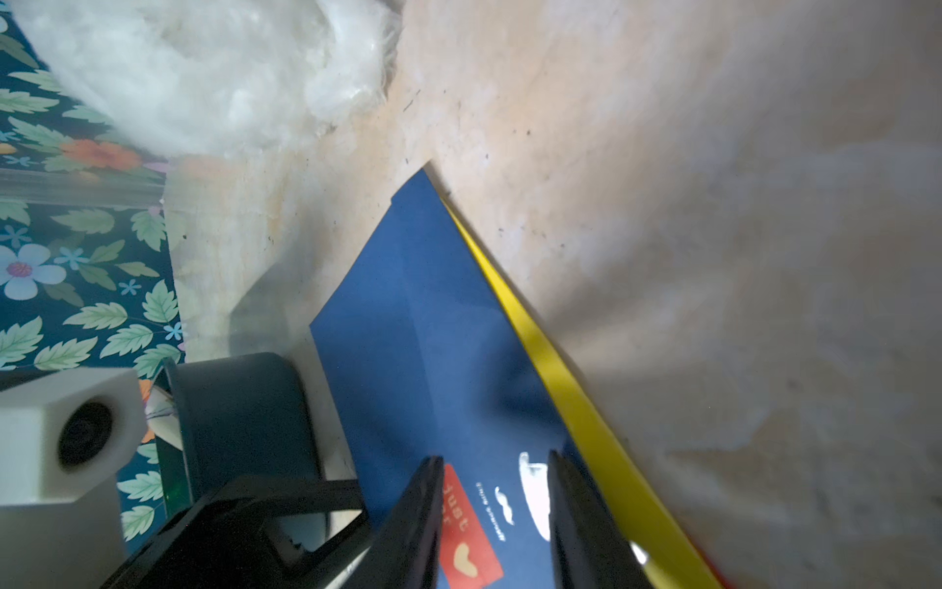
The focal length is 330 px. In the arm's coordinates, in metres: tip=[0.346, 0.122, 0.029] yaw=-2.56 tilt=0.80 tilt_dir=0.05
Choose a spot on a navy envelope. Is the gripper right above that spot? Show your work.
Navy envelope: at (436, 385)
Where the gripper would land: (516, 453)
Gap right in the image ≈ -0.035 m
Gap up in the image ≈ 0.012 m
Image right, in the arm's axes = (cos(yaw), sin(yaw)) = (cos(-2.56), sin(-2.56)) = (-0.836, -0.549)
Image up, in the arm's axes = (-sin(yaw), cos(yaw)) = (0.549, -0.836)
Move = gap right * image right + gap up * image up = -0.035 * (-0.836, -0.549) + 0.012 * (0.549, -0.836) = (0.036, 0.009) m
Target = tip + move = (0.346, 0.122) + (0.036, 0.009) = (0.382, 0.131) m
Distance to move = sqrt(0.036^2 + 0.009^2) = 0.037 m
Lined up (within 0.02 m)? 0.037 >= 0.02, so no
